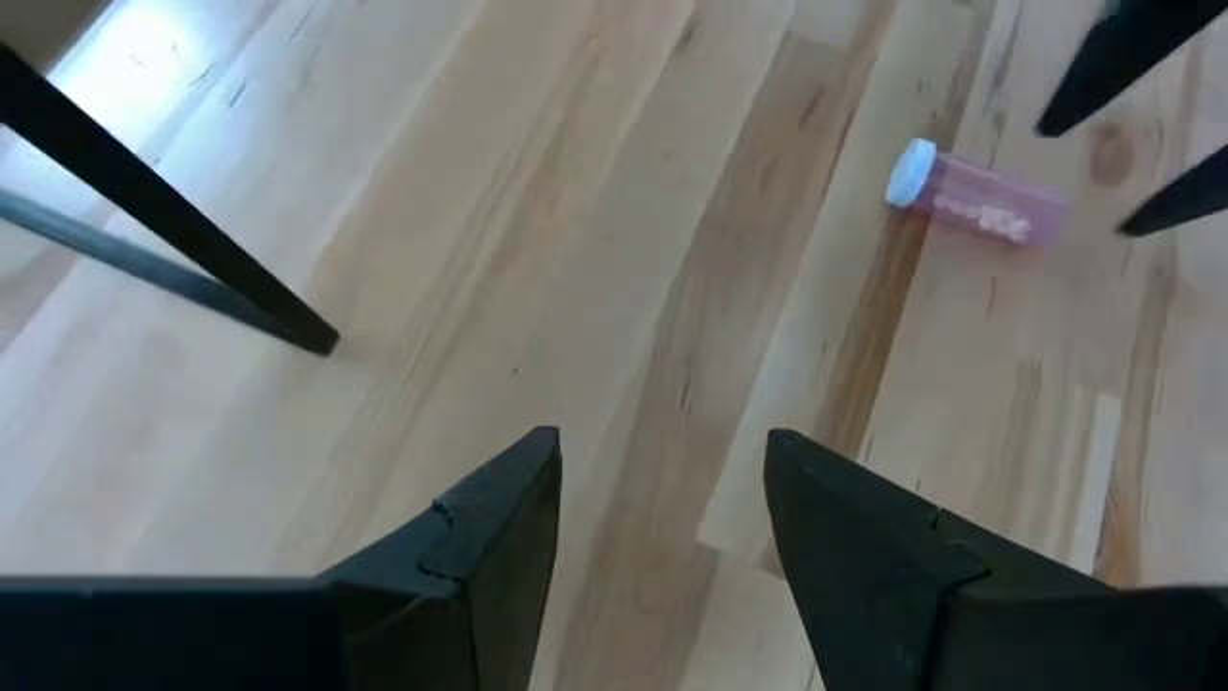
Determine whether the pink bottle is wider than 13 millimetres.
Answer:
yes
